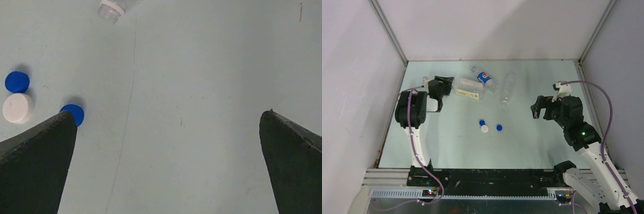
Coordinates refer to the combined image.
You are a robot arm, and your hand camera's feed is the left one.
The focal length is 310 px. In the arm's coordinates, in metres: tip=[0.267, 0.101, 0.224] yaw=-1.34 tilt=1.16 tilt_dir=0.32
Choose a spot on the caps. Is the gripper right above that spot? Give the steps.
Caps: pixel (16, 107)
Spot straight below the gripper: (209, 145)
Error right in the image: about -0.248 m
Error up in the image: about 0.054 m
Image right, in the arm's axes = (cos(yaw), sin(yaw)) = (cos(-1.34), sin(-1.34)) = (0.229, -0.973)
Image up, in the arm's axes = (-sin(yaw), cos(yaw)) = (0.973, 0.229)
Move = error right * image right + error up * image up = -0.248 * (0.229, -0.973) + 0.054 * (0.973, 0.229) = (-0.004, 0.254) m
Target = tip + move = (0.267, 0.101) + (-0.004, 0.254) = (0.263, 0.355) m
Length of the move = sqrt((-0.004)^2 + 0.254^2) = 0.254 m
Lined up (within 0.02 m)? 0.254 >= 0.02, so no
